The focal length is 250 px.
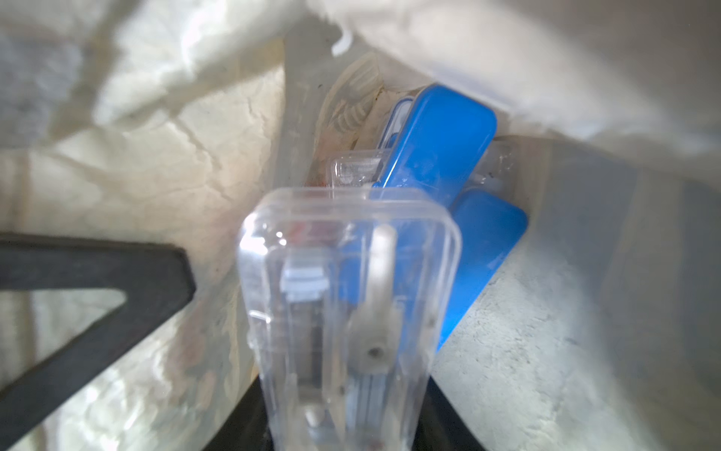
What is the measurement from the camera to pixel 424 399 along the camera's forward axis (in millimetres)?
66

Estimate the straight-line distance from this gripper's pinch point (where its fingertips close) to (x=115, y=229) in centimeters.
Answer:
8.3

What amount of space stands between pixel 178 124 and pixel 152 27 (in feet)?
0.06

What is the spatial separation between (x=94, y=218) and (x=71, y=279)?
1.3 centimetres

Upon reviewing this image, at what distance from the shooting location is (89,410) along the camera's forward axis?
0.07 metres

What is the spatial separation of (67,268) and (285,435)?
6.1cm

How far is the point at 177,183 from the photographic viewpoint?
67 mm

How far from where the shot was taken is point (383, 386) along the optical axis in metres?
0.06

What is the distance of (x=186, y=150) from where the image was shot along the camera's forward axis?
6.6 centimetres

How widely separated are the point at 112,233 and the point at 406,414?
0.08 metres

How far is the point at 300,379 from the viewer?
2.34 inches

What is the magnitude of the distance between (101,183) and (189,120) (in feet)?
0.08

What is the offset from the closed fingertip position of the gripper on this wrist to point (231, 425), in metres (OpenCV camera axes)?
(-0.027, -0.009, -0.038)

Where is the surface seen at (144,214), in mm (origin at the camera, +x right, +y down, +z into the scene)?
(-51, -3, 64)

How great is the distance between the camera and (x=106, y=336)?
0.210 ft

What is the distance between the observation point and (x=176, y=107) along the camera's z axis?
6.1 centimetres

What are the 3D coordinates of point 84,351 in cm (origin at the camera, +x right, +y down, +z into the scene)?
(-6.5, 2.9, 6.2)

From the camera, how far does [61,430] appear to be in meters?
0.06

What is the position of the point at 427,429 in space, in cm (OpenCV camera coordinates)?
(1.9, 4.5, 6.0)
